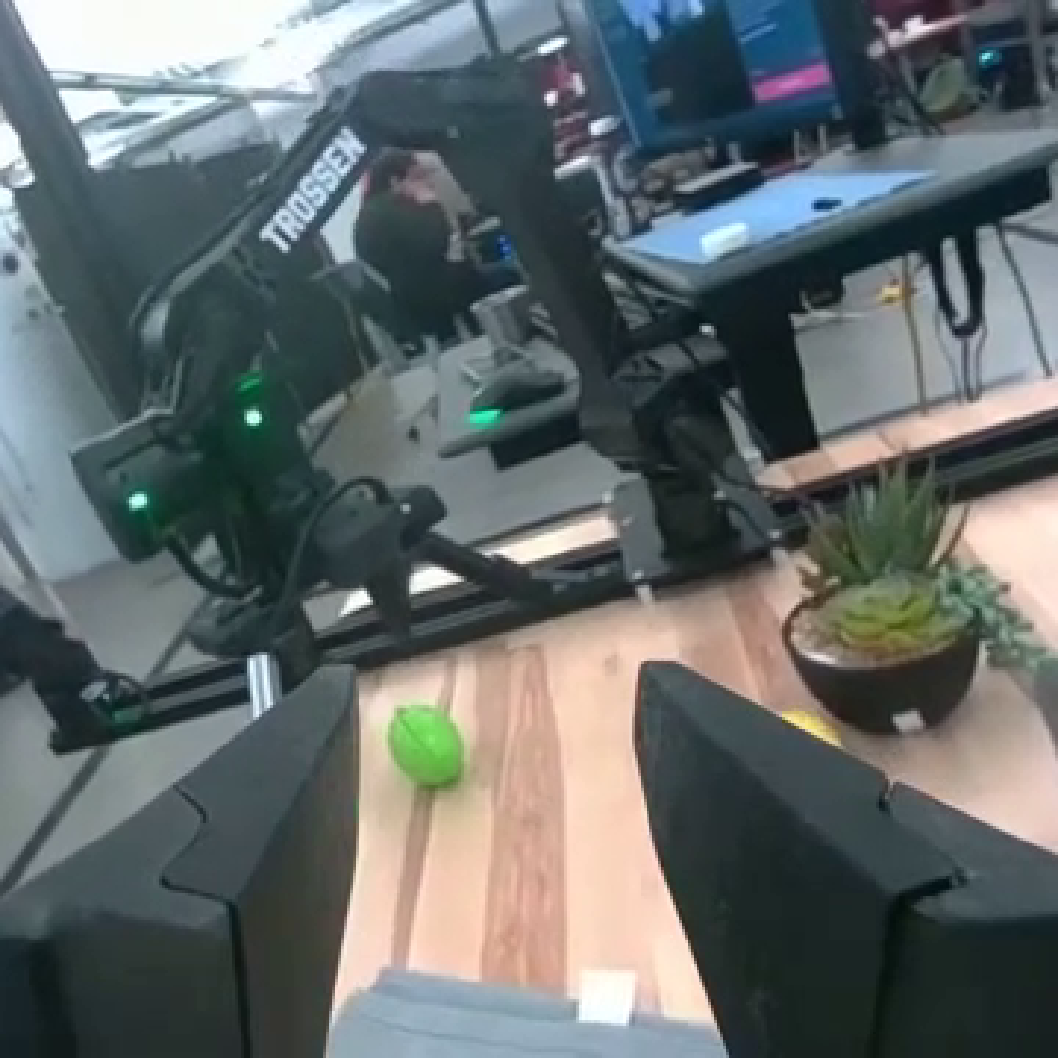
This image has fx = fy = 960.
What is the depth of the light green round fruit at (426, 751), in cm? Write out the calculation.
Actual size: about 5.2 cm
Opposite edges: (426, 706), (426, 786)
Size in pixels = 786 - 706 = 80 px
Distance = focal length * actual size / size in pixels = 960 * 5.2 / 80 = 62.4 cm
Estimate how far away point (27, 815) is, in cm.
273.3
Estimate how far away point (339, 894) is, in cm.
9.1
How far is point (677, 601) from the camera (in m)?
0.75
